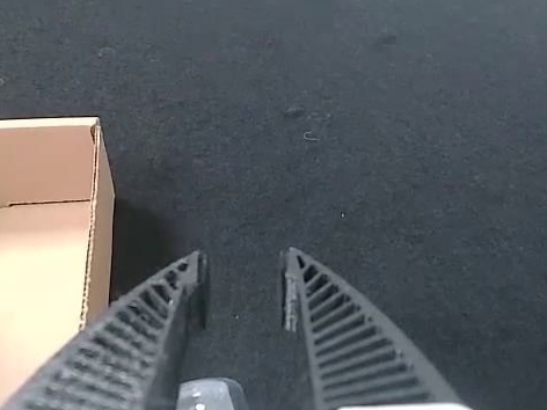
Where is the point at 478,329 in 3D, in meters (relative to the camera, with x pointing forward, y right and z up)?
(0.245, 0.092, -0.056)

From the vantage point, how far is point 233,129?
1.025 ft

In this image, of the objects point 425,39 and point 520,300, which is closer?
point 520,300

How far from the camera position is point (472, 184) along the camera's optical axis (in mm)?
298

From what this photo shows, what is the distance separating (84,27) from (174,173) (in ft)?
0.509

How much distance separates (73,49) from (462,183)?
0.866 ft

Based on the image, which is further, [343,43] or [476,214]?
[343,43]

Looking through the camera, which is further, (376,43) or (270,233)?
(376,43)

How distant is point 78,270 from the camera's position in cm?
25.6

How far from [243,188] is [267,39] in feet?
0.441

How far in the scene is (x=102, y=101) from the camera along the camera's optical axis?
1.047ft

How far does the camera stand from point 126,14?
14.75 inches

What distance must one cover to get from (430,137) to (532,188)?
0.201 ft

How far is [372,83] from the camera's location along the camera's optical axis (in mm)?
344

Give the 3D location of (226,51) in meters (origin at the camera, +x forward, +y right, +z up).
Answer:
(0.355, -0.032, 0.106)

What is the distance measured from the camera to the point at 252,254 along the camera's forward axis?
26.1 cm

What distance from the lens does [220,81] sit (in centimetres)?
33.7

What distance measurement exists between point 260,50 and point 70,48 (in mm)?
130

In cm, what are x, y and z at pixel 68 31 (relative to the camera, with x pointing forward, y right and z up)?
(35.9, -14.4, 12.2)

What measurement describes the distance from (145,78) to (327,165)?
0.133 meters

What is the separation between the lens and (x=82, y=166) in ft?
0.845
